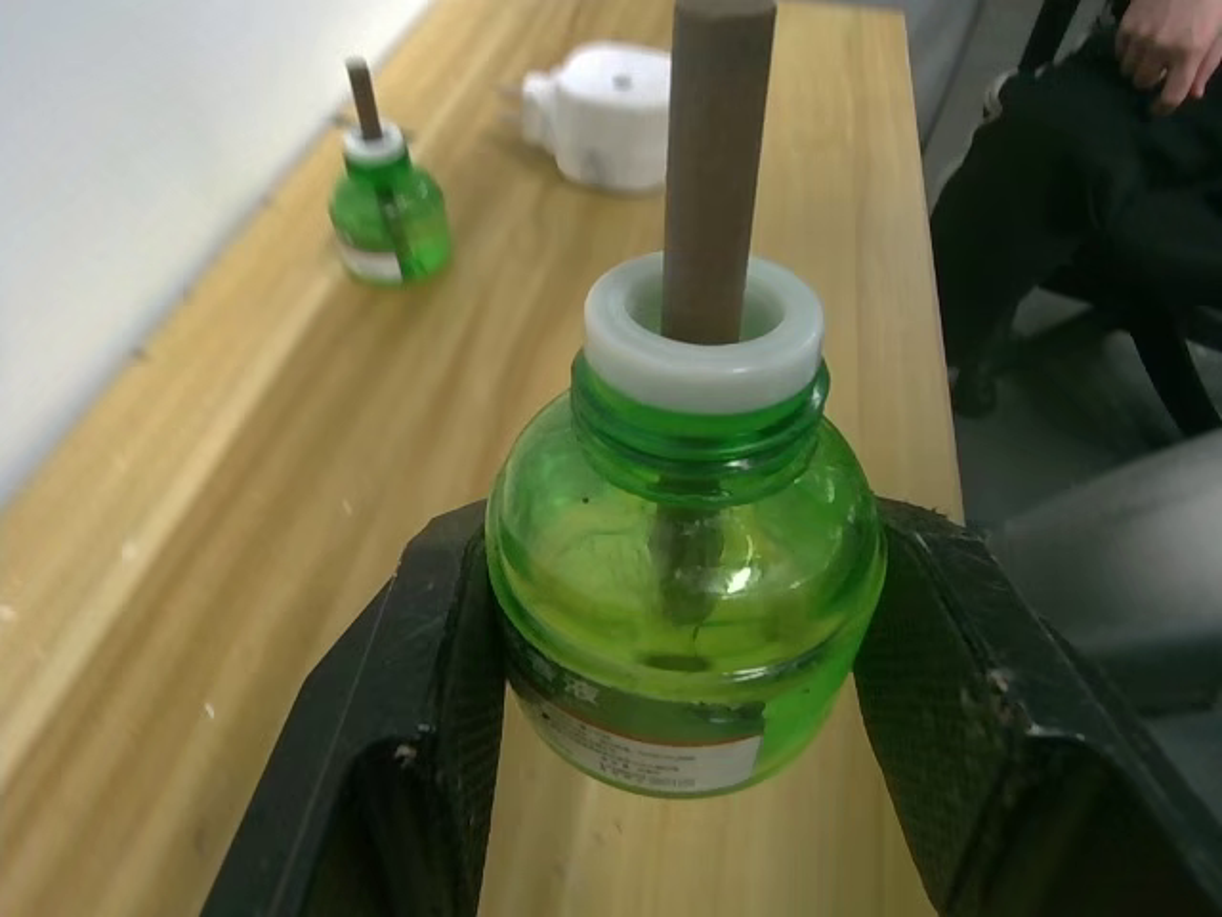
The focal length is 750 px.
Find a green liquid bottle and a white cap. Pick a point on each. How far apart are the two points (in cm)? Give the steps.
Green liquid bottle: pixel (388, 205), depth ≈ 27.9 cm
White cap: pixel (363, 151), depth ≈ 26.9 cm
Difference across the image ≈ 1.7 cm
Depth difference = 27.9 - 26.9 = 1.0 cm
Distance = √(difference across the image² + depth difference²) = √(1.7² + 1.0²) = 2.0 cm
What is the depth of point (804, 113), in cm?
38.4
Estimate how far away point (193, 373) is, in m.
0.264
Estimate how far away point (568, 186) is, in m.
0.336
